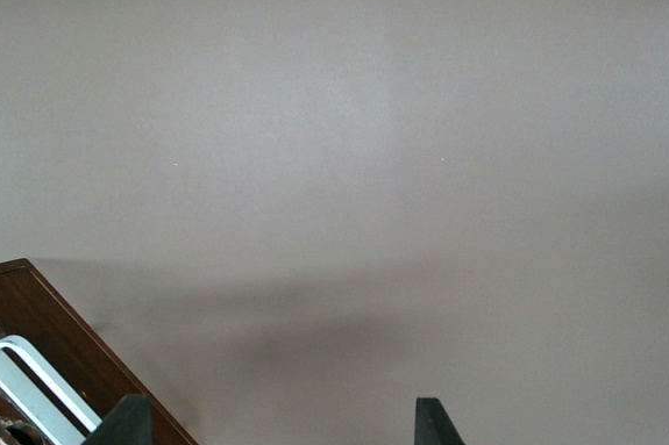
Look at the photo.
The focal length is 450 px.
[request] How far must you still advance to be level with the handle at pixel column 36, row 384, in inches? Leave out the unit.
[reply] 10
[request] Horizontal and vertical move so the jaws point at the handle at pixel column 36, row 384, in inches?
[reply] 10 to the left, 5 down
